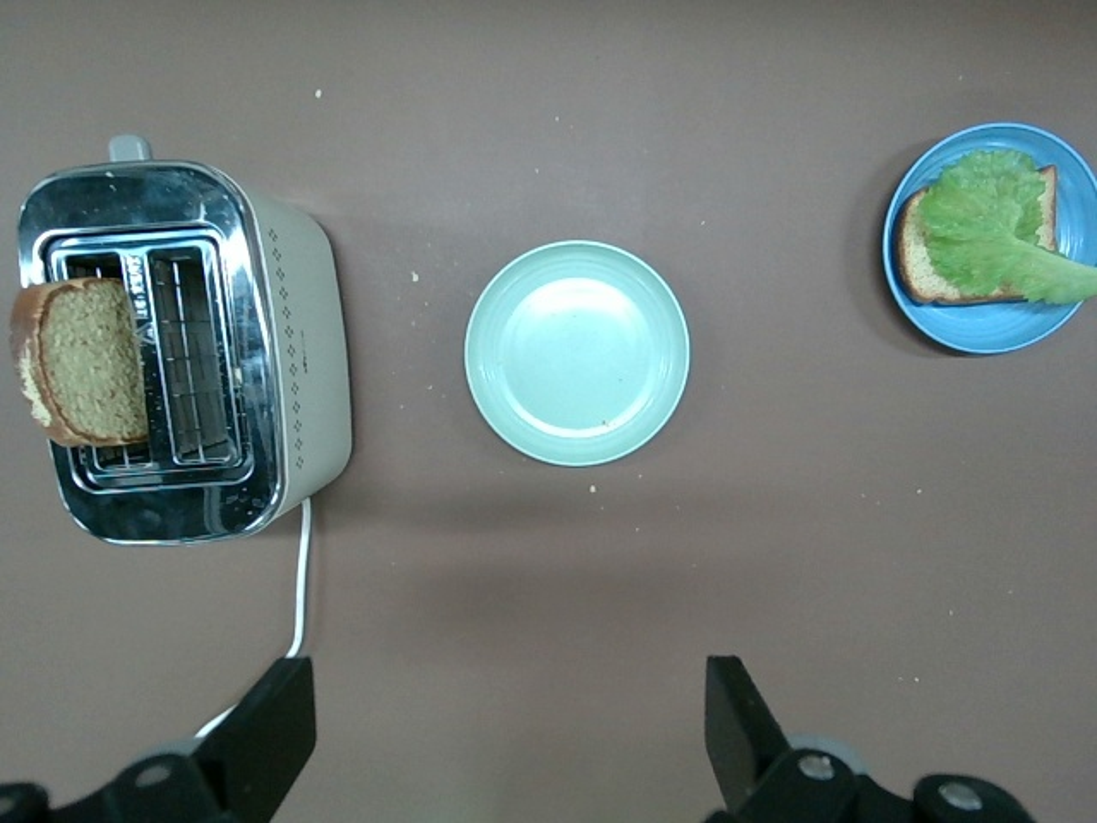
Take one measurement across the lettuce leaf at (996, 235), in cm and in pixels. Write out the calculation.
Physical size ≈ 13.4 cm
Edges: (955, 165), (1034, 299)
Apparent size = sqrt((1034 - 955)^2 + (299 - 165)^2) = 156 px
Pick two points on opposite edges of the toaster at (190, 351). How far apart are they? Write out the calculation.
Physical size ≈ 24.2 cm
Edges: (159, 161), (221, 536)
Apparent size = sqrt((221 - 159)^2 + (536 - 161)^2) = 380 px
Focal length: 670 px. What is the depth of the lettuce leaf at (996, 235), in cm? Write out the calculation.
Distance from the camera = focal length * physical size / apparent size = 670 * 13.4 / 156 = 57.6 cm
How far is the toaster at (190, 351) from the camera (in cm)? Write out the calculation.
Distance from the camera = focal length * physical size / apparent size = 670 * 24.2 / 380 = 42.7 cm
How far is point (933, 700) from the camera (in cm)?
65.8
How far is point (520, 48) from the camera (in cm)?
57.4
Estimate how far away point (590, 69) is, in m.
0.58
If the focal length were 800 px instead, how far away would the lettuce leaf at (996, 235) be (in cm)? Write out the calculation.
Distance from the camera = focal length * physical size / apparent size = 800 * 13.4 / 156 = 68.7 cm
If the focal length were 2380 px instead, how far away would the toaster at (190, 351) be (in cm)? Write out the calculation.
Distance from the camera = focal length * physical size / apparent size = 2380 * 24.2 / 380 = 151.6 cm
